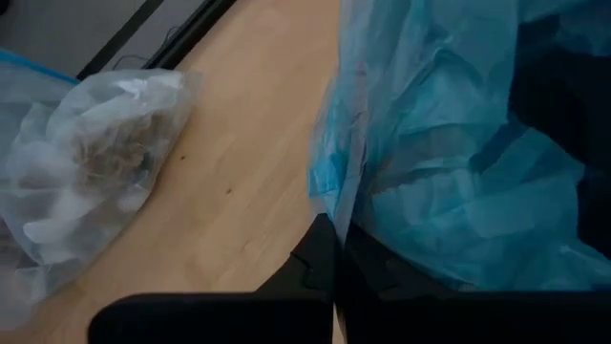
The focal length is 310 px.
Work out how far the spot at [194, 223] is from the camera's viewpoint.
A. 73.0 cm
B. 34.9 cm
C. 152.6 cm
B

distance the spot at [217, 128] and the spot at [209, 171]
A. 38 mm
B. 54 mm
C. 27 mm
B

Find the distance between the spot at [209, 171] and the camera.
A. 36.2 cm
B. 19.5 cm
A

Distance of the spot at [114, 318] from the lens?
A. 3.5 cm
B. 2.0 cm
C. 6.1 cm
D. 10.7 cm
A

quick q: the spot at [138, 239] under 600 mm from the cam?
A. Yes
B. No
A

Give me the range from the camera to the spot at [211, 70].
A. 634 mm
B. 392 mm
B

